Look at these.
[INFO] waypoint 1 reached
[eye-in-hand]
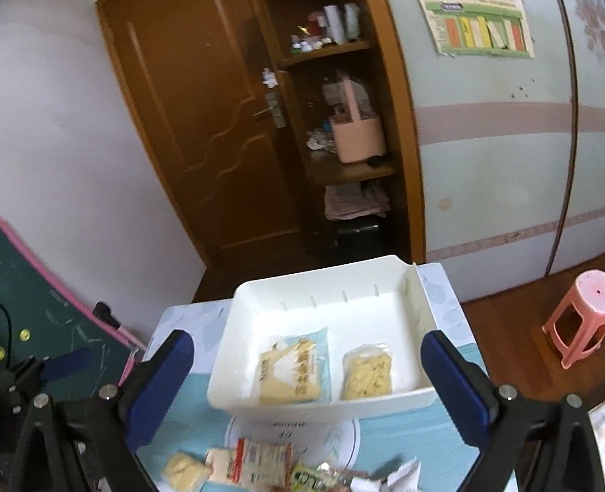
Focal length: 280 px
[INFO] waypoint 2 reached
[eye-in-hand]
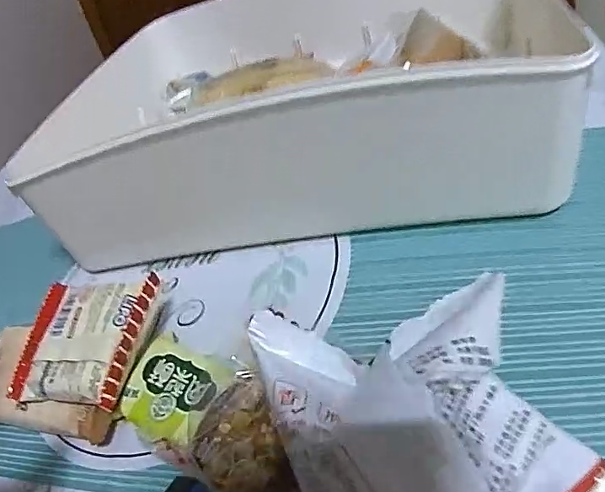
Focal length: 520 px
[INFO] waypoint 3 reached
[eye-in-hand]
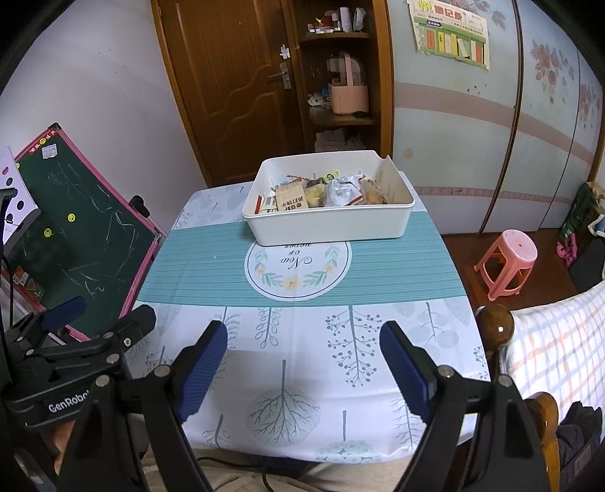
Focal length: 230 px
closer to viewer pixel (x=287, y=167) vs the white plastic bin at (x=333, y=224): white plastic bin at (x=333, y=224)
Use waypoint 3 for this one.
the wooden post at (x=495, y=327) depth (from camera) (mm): 362
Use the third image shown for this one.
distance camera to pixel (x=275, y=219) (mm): 402
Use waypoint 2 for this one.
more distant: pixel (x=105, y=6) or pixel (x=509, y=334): pixel (x=105, y=6)
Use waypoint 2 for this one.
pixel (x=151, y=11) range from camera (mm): 1497
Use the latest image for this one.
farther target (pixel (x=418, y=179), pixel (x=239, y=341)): pixel (x=418, y=179)
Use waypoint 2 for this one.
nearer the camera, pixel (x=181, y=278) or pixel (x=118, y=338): pixel (x=118, y=338)
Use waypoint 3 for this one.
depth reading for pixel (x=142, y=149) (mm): 974
